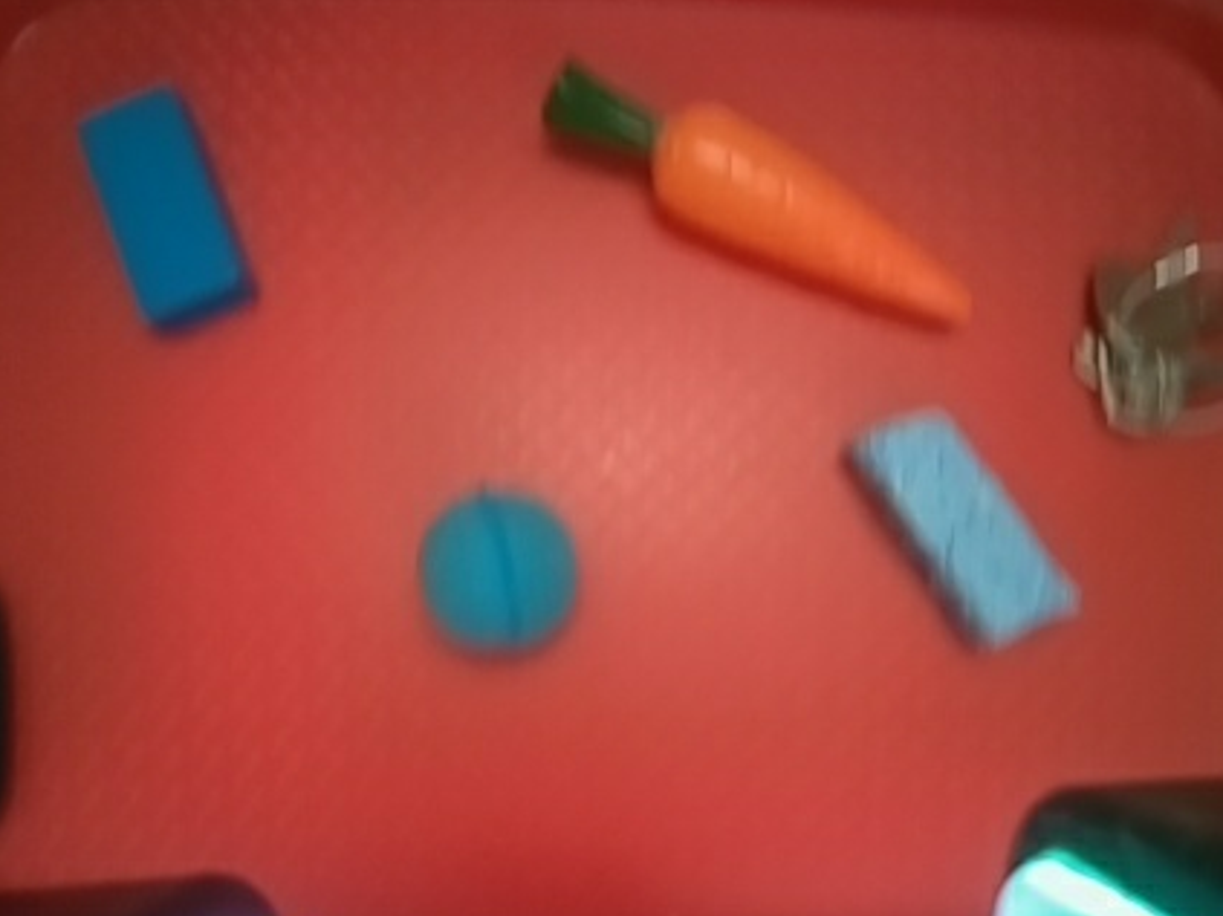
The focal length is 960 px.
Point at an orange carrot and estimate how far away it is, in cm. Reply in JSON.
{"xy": [730, 180], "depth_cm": 24.9}
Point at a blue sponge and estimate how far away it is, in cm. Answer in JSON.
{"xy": [955, 512], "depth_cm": 25.1}
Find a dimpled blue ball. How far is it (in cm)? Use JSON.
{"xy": [498, 570], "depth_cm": 23.1}
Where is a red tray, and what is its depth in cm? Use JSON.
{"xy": [750, 798], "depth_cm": 26.7}
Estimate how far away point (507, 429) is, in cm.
26.1
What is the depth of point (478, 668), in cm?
26.0
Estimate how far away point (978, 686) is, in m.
0.273
